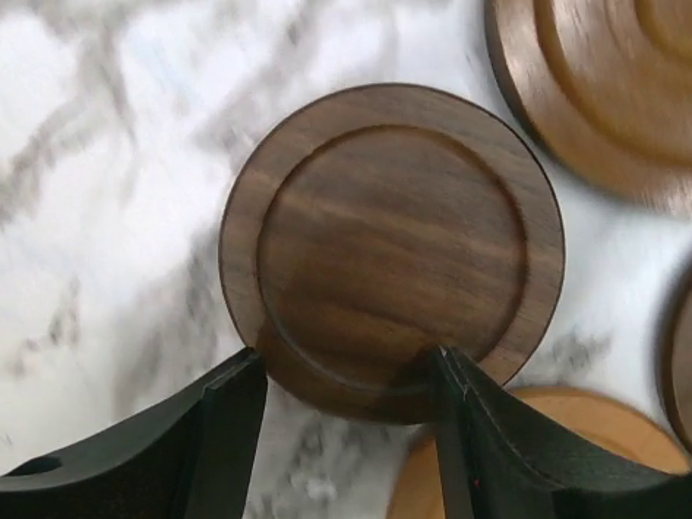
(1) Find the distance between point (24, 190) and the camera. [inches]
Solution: The camera is 6.3 inches from point (24, 190).
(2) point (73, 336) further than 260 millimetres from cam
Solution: no
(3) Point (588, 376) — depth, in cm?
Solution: The depth is 15.5 centimetres.
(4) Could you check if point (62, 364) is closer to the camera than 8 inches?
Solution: yes
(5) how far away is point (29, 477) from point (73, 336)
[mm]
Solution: Just about 104 millimetres.
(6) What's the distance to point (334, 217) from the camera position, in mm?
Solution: 150 millimetres or so.
